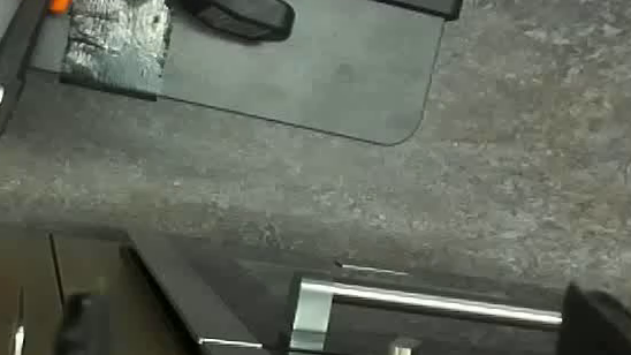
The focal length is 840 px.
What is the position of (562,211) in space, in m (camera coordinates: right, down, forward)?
(0.367, 0.054, 1.370)

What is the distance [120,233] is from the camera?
1.157 meters

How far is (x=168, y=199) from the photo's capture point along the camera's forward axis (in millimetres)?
1176

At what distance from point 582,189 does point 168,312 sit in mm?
864

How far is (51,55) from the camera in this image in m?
0.383

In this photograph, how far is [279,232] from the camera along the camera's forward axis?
48.49 inches

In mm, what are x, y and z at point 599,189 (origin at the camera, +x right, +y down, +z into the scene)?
(424, 21, 1386)

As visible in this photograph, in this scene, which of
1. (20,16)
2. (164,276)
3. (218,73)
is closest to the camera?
(20,16)

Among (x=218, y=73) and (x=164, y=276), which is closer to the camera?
(x=218, y=73)

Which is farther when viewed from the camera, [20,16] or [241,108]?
[241,108]

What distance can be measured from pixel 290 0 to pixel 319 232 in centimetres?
84.3

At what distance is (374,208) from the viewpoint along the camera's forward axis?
1274 millimetres

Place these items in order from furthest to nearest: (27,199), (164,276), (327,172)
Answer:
(327,172), (27,199), (164,276)

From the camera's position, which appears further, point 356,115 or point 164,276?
point 164,276

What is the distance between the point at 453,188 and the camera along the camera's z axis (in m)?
1.310

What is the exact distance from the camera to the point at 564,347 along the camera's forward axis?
16.8cm

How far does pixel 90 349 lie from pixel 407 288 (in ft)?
1.796

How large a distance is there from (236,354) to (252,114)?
18.9 centimetres

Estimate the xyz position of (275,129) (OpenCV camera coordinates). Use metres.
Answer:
(-0.059, -0.068, 1.217)

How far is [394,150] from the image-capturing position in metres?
1.276

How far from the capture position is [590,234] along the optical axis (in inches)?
54.74

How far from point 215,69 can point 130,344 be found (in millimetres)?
278

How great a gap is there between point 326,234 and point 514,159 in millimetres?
307
